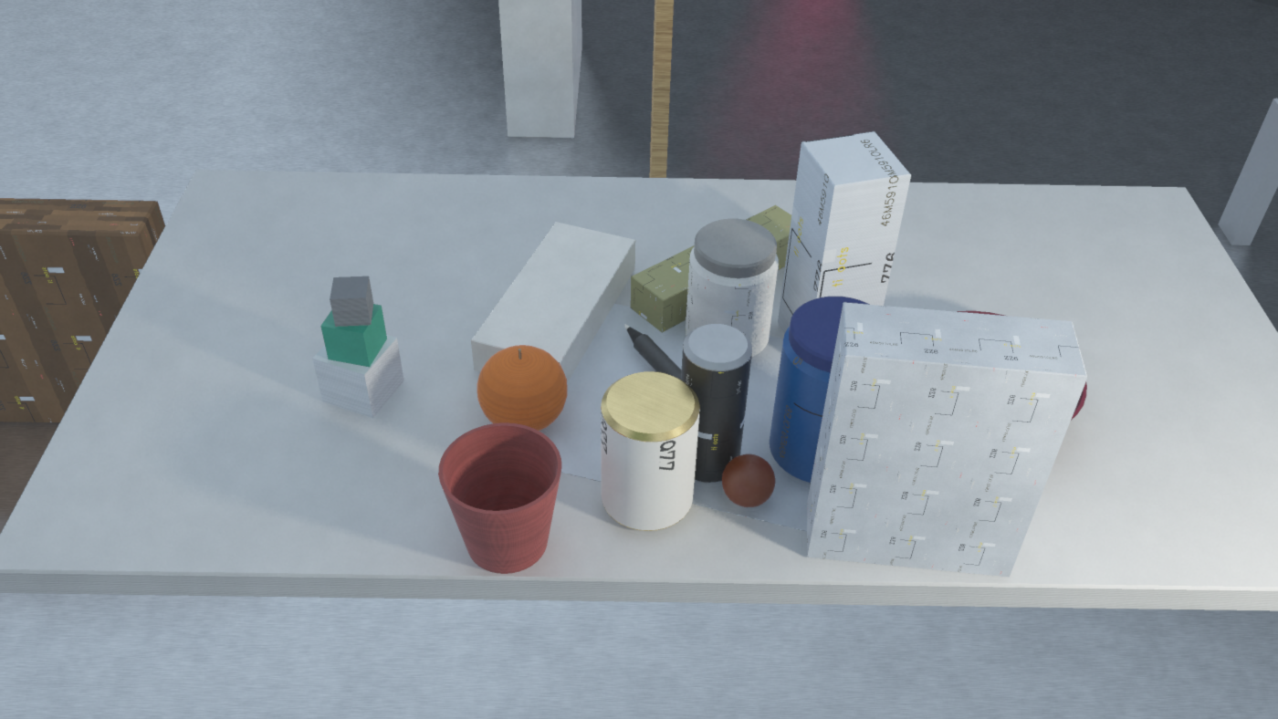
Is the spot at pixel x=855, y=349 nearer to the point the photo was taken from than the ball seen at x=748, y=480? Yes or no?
Yes.

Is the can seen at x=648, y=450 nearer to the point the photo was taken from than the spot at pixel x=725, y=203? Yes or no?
Yes.

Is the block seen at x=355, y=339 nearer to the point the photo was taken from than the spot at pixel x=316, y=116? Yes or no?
Yes.

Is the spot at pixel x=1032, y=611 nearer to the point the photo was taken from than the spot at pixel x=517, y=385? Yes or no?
No.

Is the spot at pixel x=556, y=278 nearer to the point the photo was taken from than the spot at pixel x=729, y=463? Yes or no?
No.

